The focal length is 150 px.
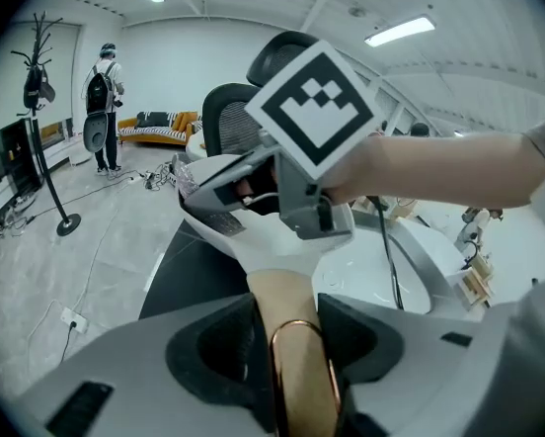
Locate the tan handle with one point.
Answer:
[282, 298]

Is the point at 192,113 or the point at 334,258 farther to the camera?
the point at 192,113

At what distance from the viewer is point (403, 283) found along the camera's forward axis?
0.978 ft

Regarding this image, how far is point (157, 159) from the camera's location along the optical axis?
2.04m

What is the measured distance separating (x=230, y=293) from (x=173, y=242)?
0.13 metres

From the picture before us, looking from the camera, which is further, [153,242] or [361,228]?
[153,242]

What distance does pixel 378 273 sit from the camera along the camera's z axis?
319 mm

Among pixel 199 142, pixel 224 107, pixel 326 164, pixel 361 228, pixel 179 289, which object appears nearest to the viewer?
pixel 326 164

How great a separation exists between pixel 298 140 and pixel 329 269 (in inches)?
11.24

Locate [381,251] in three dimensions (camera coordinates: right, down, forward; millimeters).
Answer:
(339, 103, 388)

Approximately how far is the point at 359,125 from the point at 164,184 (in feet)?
7.04

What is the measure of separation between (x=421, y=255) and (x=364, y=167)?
579 mm

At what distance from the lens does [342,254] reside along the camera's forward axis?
340 millimetres

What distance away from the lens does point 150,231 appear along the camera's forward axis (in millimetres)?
1154

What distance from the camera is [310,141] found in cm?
8.4

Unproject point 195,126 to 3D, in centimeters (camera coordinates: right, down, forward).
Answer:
(-142.7, -169.0, 236.8)

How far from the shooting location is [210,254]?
232 millimetres

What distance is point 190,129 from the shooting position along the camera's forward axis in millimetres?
2268
